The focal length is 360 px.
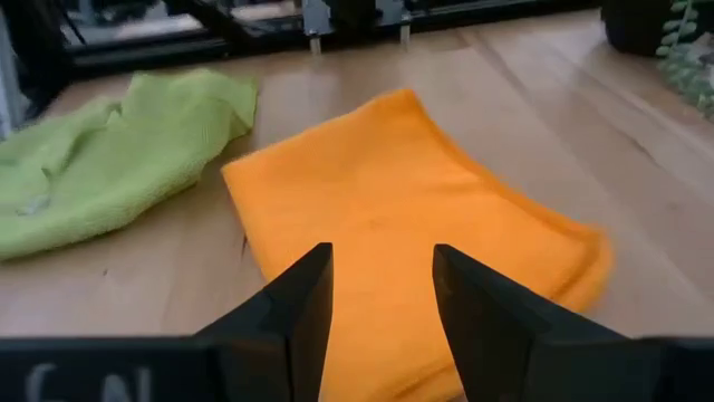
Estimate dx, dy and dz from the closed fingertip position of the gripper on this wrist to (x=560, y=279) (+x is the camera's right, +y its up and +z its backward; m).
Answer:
(0.095, -0.022, -0.076)

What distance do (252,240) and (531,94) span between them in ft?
0.908

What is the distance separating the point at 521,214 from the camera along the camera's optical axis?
220 millimetres

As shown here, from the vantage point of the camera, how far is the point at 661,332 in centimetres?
17.0

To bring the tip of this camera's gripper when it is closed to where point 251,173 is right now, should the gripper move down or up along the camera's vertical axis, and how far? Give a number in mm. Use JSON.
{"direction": "up", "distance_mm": 38}

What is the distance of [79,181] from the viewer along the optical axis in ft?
0.859

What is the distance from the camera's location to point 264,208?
240mm

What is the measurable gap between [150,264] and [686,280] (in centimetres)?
30.2

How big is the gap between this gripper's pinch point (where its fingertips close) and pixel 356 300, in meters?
0.091

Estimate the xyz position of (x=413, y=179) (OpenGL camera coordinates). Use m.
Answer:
(0.040, 0.015, -0.252)

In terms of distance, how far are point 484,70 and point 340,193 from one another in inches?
8.96

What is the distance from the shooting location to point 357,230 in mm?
226

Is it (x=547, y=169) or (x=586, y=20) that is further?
(x=586, y=20)

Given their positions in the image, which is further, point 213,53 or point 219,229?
point 213,53

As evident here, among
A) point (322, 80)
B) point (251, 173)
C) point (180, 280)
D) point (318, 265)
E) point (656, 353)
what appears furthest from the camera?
point (322, 80)

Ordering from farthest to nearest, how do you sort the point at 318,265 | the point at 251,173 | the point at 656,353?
the point at 251,173 → the point at 318,265 → the point at 656,353

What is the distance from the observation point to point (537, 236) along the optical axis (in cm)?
20.8

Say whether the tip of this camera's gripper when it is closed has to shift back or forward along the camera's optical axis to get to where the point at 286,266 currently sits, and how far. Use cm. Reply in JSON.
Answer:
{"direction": "forward", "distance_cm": 9.9}

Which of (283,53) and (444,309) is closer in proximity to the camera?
(444,309)

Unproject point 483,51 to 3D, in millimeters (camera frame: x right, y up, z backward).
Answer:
(143, 166, -403)

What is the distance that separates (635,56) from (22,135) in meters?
0.573

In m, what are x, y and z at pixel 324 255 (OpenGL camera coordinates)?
(-0.008, -0.014, -0.098)

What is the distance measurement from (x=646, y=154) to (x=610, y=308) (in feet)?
0.470

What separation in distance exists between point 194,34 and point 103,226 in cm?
31.5

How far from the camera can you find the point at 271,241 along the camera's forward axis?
221mm

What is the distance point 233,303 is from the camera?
0.657 ft

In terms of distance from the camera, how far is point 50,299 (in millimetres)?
212
